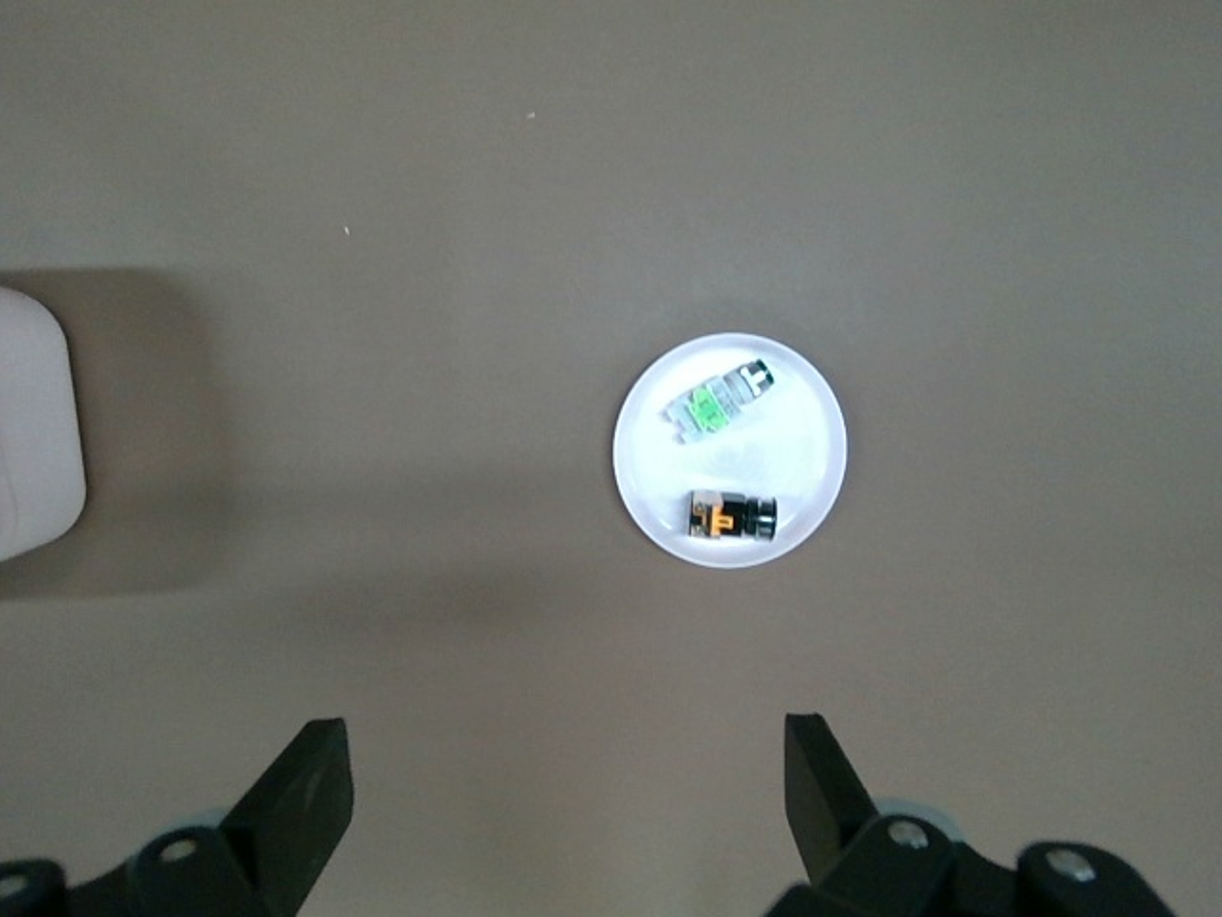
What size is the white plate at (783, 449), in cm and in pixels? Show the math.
Physical span ≈ 18.4 cm
Edges: (730, 333), (730, 566)
Span in pixels = 566 - 333 = 233 px
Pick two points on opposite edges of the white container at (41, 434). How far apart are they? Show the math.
Physical span ≈ 17.5 cm
Edges: (42, 306), (42, 543)
Span in pixels = 543 - 306 = 237 px
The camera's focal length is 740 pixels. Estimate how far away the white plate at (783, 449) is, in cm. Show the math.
Distance from the camera = focal length · physical span / span in pixels = 740 · 18.4 / 233 = 58.4 cm
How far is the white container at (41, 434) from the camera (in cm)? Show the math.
Distance from the camera = focal length · physical span / span in pixels = 740 · 17.5 / 237 = 54.6 cm
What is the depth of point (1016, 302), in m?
0.588
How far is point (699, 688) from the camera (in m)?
0.617
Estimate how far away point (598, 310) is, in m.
0.580
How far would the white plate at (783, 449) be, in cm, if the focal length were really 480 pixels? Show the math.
Distance from the camera = focal length · physical span / span in pixels = 480 · 18.4 / 233 = 37.9 cm
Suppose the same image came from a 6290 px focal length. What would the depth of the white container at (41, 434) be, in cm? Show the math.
Distance from the camera = focal length · physical span / span in pixels = 6290 · 17.5 / 237 = 464.5 cm
